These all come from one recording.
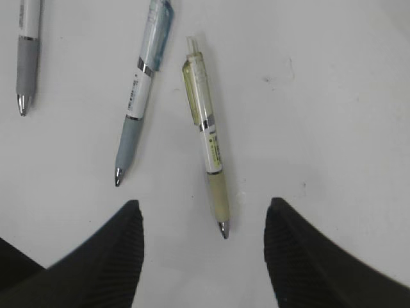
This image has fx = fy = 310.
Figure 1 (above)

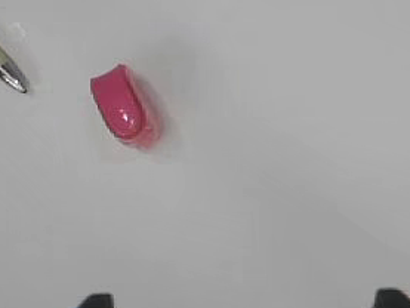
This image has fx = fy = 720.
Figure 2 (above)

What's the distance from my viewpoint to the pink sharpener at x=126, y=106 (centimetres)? ~33.3 cm
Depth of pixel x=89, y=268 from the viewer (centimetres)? ~36.6 cm
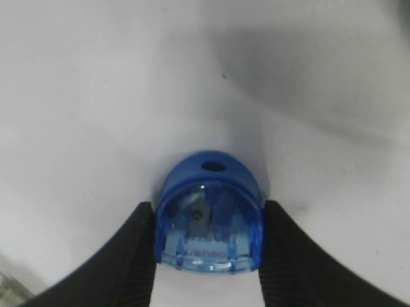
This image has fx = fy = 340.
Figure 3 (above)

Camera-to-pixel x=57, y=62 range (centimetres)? ~10.3 cm
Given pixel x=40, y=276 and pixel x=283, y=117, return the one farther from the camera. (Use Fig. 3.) Pixel x=40, y=276
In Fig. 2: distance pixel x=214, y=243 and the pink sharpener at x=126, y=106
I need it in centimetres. ~8.2 cm
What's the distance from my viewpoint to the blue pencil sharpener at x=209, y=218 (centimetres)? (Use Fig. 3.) ~10.9 cm
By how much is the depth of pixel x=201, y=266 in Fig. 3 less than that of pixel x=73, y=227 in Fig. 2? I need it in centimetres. 25.3 cm
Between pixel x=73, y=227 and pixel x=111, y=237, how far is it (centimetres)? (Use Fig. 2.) ~2.0 cm
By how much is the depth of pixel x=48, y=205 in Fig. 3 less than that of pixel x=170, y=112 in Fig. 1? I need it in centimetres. 10.5 cm
